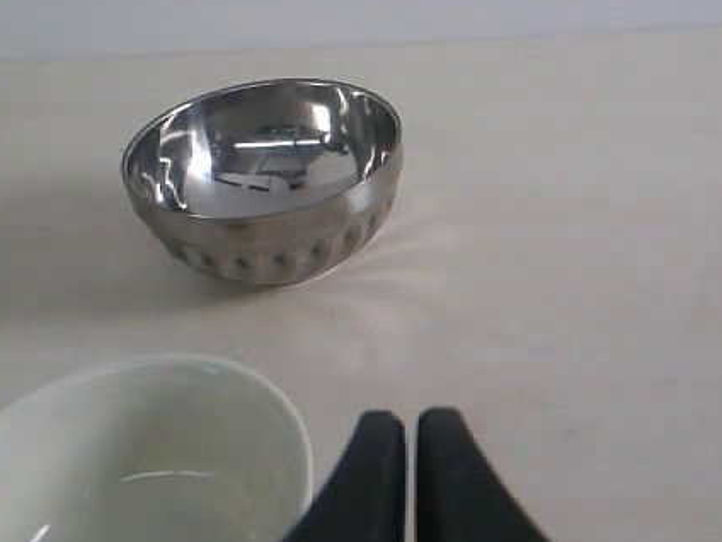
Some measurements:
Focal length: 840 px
[request] Camera distance of the spot at (428, 70)? (Unit: inches) Reply in plain English.
[reply] Close to 24.7 inches.
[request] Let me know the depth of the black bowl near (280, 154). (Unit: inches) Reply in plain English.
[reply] I can't spot any black bowl.
[request] What's the camera depth reading for the white bowl near (97, 525)? (Unit: inches) Reply in plain English.
[reply] The depth is 12.5 inches.
[request] Point to a dimpled steel bowl.
[reply] (268, 178)
